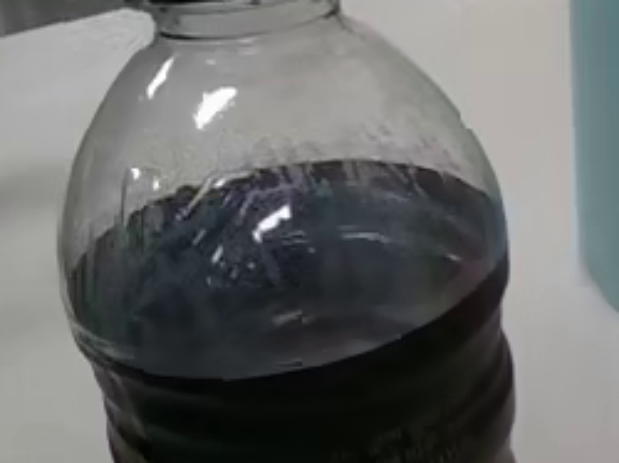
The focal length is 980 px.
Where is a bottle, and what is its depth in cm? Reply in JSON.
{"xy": [285, 290], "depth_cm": 12.6}
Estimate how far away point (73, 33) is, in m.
0.764
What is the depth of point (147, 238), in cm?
12.7
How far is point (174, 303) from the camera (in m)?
0.126
